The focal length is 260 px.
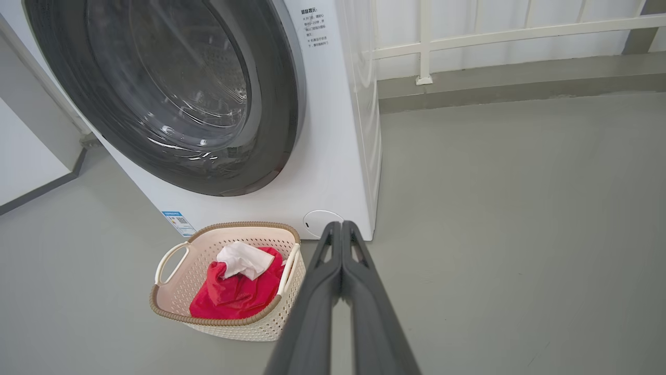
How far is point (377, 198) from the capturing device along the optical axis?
0.735 m

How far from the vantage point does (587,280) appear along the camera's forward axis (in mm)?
479

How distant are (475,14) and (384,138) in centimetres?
64.1

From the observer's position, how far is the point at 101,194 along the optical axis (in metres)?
1.253

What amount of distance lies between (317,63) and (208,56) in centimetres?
21.6

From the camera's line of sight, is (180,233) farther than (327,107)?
Yes

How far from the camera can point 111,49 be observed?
452mm

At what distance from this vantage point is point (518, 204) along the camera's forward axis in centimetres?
65.3

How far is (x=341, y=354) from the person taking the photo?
0.466m

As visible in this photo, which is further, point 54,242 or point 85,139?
point 85,139

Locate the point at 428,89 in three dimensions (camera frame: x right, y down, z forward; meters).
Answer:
(0.437, -0.529, 1.129)

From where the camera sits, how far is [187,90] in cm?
50.6

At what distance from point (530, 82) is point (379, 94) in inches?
23.84

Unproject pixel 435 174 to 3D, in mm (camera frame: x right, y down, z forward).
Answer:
(334, -109, 814)

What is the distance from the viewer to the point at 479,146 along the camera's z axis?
0.873 meters

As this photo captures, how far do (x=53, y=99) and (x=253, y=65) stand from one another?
212.7cm

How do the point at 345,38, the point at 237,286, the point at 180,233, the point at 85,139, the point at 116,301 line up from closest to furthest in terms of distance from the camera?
the point at 345,38
the point at 237,286
the point at 116,301
the point at 180,233
the point at 85,139

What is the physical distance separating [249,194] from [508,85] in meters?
1.103

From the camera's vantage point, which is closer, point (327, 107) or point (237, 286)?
point (327, 107)

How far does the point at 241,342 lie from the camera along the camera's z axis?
0.540m

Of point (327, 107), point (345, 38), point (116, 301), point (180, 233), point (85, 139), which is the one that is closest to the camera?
point (345, 38)

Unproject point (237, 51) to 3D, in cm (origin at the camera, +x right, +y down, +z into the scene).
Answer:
(-13.4, -22.5, 36.2)

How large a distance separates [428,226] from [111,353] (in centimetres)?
83.6
